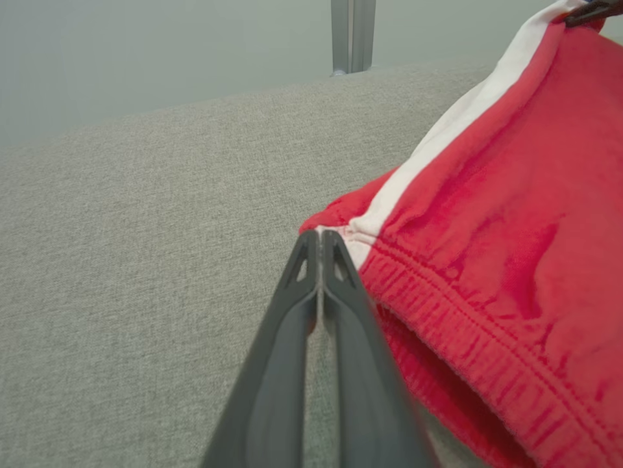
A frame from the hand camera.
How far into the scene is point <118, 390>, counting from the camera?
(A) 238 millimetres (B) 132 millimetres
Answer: B
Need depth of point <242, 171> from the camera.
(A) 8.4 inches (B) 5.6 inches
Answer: A
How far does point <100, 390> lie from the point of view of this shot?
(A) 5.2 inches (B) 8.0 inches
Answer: A
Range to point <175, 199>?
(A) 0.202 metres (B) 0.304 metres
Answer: A
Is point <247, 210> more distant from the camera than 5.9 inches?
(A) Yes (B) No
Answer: A
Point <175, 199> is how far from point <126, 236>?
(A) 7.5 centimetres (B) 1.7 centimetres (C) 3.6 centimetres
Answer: C
